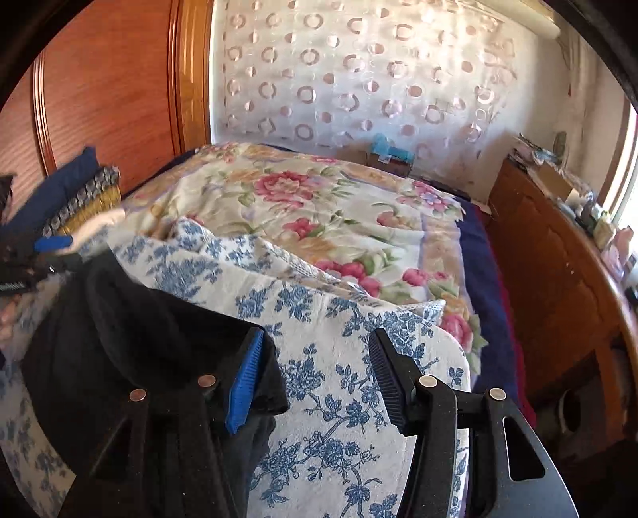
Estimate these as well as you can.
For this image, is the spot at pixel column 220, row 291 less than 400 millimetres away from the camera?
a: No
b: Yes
b
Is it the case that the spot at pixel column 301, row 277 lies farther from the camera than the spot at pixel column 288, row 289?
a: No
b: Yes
b
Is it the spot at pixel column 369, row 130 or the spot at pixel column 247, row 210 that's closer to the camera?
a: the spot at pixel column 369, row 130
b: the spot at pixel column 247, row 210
b
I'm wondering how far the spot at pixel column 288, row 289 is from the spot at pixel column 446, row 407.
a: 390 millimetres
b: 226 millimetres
b
